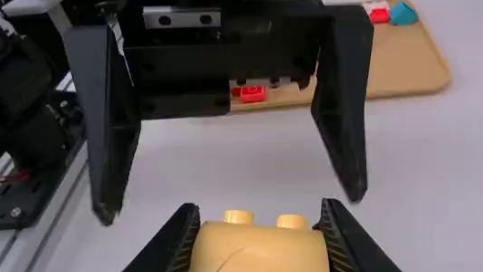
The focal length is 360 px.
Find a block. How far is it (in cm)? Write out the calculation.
Position in the image: (403, 15)
Edges: (404, 2), (404, 25)
Size in the image = 25 − 2 = 23 px
True size ≈ 3.7 cm
Distance from the camera = focal length × true size / size in the image = 360 × 3.7 / 23 = 57.9 cm
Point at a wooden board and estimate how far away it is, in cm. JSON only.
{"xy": [407, 63], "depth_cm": 51.7}
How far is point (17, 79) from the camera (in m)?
0.361
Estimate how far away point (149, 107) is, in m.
0.193
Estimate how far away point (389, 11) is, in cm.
61.6
